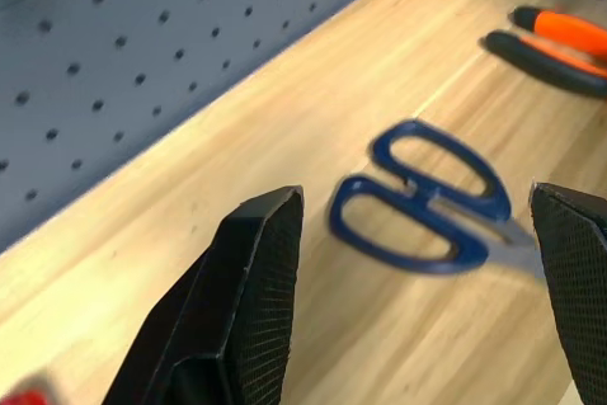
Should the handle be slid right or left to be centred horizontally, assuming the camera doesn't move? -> left
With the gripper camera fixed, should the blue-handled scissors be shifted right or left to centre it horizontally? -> left
